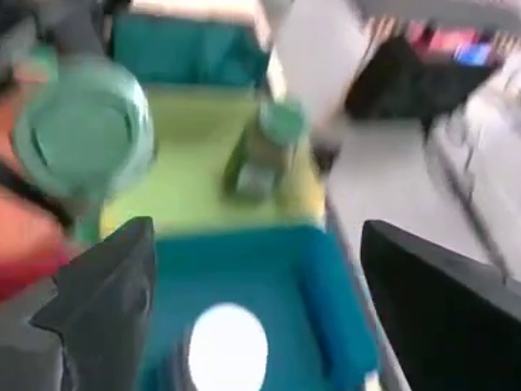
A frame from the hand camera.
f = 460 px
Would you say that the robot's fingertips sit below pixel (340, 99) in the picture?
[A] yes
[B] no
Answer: A
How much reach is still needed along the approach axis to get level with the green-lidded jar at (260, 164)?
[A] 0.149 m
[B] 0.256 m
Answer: B
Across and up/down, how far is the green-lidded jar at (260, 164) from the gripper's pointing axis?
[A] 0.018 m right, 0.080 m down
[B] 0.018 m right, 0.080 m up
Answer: A
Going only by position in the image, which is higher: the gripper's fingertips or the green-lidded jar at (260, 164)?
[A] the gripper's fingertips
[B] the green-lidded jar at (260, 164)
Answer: B
